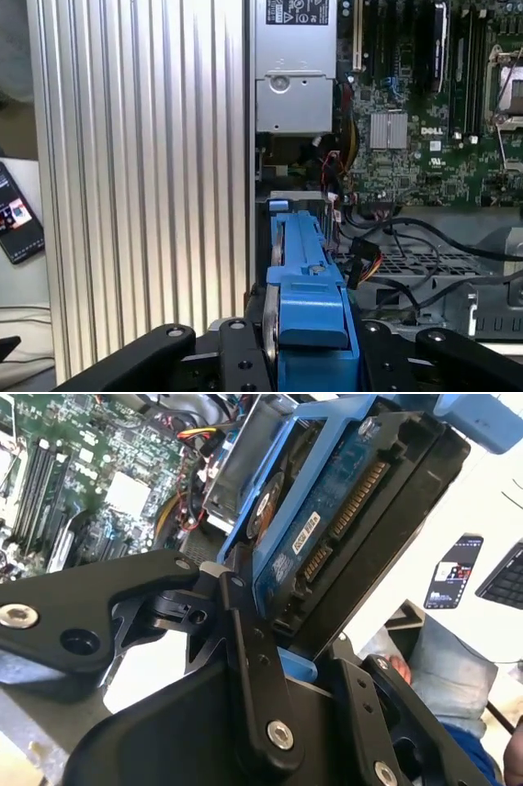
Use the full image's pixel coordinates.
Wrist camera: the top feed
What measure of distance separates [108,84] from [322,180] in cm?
30.3

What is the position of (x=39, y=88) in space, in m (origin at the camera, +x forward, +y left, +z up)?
(0.476, 0.291, 0.141)

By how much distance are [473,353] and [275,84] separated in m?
0.248

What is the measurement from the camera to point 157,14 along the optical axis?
0.452m

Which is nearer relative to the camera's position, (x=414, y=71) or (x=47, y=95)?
(x=414, y=71)

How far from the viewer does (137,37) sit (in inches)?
18.02

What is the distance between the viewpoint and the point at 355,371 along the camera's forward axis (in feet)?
0.322

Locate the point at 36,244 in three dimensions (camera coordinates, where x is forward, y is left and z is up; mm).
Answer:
(585, 360, -78)

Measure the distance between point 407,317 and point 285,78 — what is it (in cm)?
27.7

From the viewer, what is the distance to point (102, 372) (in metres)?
0.090

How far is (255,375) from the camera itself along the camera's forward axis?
3.36 inches

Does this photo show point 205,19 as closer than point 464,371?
No

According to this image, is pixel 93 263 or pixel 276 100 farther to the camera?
pixel 93 263

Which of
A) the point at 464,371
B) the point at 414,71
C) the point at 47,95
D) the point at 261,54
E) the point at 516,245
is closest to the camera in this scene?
the point at 464,371

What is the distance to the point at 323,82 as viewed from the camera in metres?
0.298

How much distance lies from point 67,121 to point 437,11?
457mm

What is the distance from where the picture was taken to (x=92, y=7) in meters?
0.455

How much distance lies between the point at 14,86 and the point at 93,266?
424mm

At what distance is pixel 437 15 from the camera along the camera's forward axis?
1.183 feet

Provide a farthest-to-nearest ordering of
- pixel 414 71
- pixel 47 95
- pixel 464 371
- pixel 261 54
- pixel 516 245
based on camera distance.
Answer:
pixel 47 95 > pixel 414 71 > pixel 516 245 > pixel 261 54 > pixel 464 371

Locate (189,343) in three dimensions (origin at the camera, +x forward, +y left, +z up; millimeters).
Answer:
(106, 21, -43)

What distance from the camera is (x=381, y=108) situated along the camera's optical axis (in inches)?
17.28

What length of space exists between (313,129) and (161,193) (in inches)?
10.15
